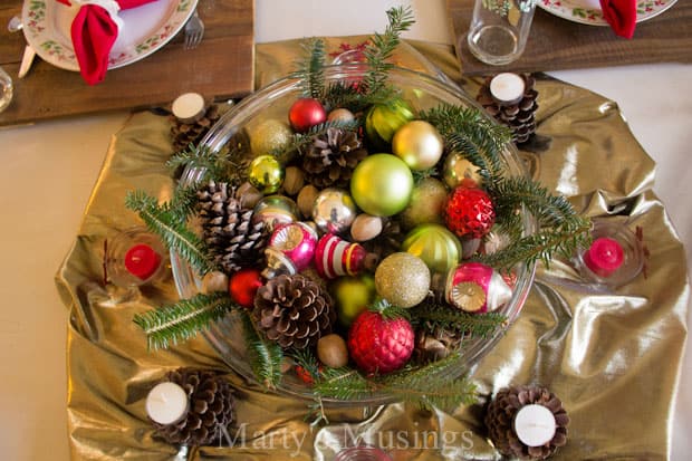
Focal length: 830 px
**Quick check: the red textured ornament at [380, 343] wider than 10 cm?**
no

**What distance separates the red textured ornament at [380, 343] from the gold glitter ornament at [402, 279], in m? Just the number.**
0.060

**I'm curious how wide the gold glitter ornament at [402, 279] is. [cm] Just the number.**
5.1

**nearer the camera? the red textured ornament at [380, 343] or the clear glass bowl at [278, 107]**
red textured ornament

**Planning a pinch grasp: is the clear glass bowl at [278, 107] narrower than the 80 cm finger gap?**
yes

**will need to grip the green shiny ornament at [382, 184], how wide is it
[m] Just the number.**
0.061

